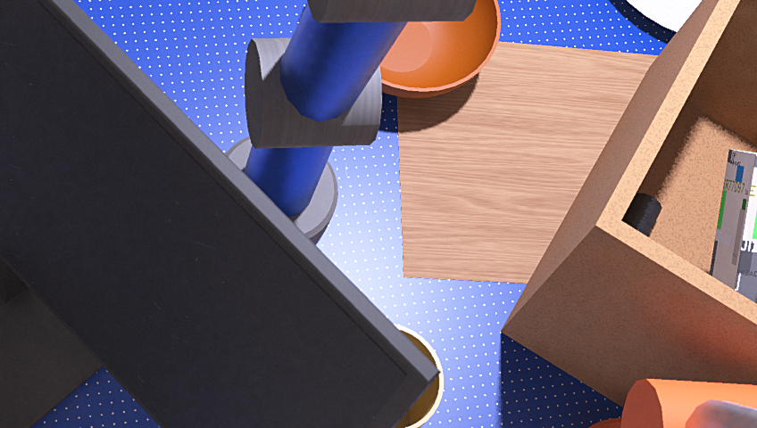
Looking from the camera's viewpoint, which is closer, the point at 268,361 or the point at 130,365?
the point at 268,361

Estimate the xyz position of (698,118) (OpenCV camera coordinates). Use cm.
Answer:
(28.3, -8.5, 126.9)

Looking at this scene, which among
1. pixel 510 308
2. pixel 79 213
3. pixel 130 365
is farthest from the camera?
pixel 510 308

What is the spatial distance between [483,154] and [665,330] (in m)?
0.263

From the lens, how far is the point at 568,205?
1.209m

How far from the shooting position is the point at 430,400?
3.403 ft

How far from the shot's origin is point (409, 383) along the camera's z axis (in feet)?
1.908

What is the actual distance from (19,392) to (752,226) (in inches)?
21.49

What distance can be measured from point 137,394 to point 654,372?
1.296 ft

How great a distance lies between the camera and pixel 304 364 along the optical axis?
654 mm

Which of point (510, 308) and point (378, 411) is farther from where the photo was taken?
point (510, 308)

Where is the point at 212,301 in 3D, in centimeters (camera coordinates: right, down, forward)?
(-8.0, 4.2, 69.1)

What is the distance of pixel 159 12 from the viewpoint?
47.23 inches

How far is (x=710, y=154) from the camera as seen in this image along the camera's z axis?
49.46 inches

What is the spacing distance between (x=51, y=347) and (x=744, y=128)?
2.049 ft

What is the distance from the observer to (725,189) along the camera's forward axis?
1092 mm

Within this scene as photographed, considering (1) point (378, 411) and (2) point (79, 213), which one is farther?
(2) point (79, 213)

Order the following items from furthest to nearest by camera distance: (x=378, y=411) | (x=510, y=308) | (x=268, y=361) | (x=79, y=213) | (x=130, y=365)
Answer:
(x=510, y=308)
(x=130, y=365)
(x=79, y=213)
(x=268, y=361)
(x=378, y=411)

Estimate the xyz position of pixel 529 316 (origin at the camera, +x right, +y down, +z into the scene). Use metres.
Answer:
(0.117, 0.079, 1.104)

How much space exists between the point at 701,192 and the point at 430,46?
0.871 feet

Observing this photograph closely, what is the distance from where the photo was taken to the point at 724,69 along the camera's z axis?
121.5 centimetres

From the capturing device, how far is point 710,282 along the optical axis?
0.954m

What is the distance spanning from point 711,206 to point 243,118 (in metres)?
0.408
